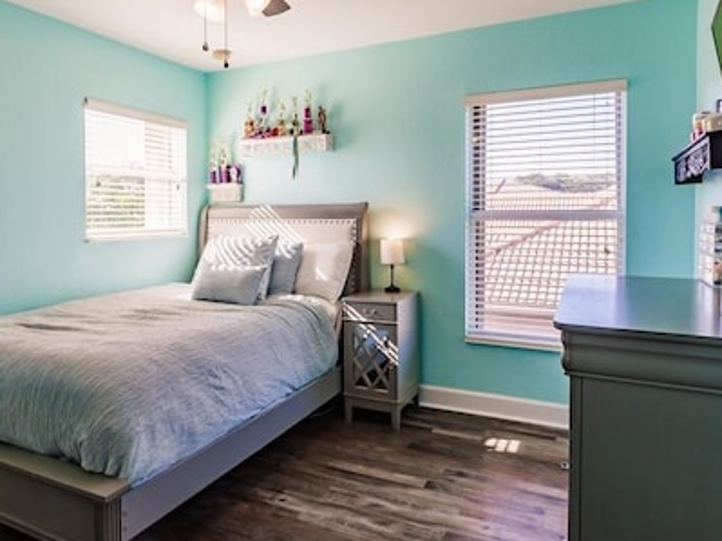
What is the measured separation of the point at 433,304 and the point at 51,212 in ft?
8.59

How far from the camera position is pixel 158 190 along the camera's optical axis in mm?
3981

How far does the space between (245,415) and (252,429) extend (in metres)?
0.20

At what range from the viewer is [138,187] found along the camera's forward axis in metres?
3.78

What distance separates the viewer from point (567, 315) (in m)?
1.34

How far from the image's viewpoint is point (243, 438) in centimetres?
253

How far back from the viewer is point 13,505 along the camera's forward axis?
6.53ft

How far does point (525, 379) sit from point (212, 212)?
277 cm

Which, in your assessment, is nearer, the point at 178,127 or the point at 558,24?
the point at 558,24

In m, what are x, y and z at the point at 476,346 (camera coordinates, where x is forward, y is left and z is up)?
(3.57, -0.78, -0.50)

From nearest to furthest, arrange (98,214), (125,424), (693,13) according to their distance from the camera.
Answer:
1. (125,424)
2. (693,13)
3. (98,214)

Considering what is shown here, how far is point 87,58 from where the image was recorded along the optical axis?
10.6 feet

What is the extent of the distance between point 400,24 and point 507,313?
2067 mm

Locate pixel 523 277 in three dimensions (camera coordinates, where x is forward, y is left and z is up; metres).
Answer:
(3.47, -1.08, -0.03)

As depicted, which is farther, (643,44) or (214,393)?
(643,44)

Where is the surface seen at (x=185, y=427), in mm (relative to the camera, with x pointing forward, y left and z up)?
(2048, 707, -621)

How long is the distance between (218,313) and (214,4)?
60.8 inches

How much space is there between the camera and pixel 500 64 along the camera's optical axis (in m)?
3.32

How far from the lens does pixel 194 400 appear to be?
2.12 meters

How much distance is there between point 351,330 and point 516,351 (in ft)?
3.60

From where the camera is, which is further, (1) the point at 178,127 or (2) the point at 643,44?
(1) the point at 178,127

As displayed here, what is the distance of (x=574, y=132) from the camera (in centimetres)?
324

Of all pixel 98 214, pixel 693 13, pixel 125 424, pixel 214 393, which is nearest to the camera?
pixel 125 424
